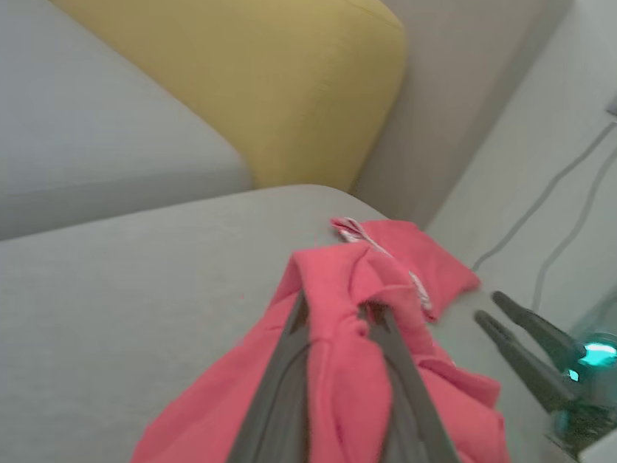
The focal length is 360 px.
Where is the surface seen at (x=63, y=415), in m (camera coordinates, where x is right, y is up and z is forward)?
(-0.149, -0.112, 0.219)

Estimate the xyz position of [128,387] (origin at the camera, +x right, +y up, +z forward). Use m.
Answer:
(-0.121, -0.105, 0.245)

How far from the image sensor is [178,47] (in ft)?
2.792

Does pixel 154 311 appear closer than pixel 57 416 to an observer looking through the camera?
No

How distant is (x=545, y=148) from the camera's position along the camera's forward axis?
83.7cm

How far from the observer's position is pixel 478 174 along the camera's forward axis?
3.099 feet

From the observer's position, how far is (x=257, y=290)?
36.4 cm

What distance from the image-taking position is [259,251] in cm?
42.1

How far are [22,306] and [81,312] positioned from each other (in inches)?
1.57

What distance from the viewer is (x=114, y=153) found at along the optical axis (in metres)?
0.547

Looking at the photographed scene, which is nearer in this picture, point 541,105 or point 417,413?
point 417,413

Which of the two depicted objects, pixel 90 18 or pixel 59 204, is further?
pixel 90 18

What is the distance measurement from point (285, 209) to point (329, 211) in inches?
3.07

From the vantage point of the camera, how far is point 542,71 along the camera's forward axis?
0.805 m

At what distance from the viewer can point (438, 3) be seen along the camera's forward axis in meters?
0.768

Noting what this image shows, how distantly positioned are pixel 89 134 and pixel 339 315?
59.8 cm

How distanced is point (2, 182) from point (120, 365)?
0.322m
